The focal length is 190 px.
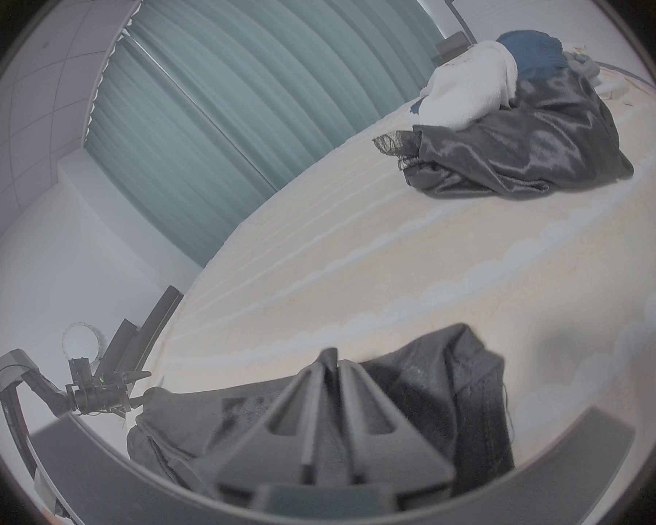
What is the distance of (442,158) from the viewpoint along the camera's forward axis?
5.60 inches

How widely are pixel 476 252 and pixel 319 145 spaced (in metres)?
1.434

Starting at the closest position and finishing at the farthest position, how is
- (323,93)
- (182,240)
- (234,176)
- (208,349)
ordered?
(208,349) < (323,93) < (234,176) < (182,240)

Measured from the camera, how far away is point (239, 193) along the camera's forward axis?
1540 mm

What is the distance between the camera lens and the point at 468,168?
125mm

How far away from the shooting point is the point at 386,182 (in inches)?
10.00

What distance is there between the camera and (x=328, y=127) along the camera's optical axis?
1.163m

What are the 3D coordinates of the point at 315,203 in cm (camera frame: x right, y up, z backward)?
(-2.6, 12.7, -40.0)

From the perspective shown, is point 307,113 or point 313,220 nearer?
point 313,220

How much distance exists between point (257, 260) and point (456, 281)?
367 millimetres

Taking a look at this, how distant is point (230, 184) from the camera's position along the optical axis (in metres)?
1.482

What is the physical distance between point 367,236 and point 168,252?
269.3 cm

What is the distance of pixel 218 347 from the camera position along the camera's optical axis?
0.792ft

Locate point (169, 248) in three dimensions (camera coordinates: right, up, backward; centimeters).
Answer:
(-201.2, 18.9, -194.8)

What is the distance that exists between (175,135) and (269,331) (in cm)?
196.1

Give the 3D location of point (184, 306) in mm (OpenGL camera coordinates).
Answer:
(-650, -196, -714)

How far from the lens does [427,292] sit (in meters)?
0.113

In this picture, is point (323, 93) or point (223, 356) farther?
point (323, 93)

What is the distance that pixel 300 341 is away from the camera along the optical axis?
6.11 inches

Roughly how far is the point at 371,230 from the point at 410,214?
0.145ft

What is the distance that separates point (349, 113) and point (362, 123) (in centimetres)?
12.0

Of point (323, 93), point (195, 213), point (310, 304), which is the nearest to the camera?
point (310, 304)

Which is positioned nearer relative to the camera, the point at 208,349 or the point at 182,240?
the point at 208,349
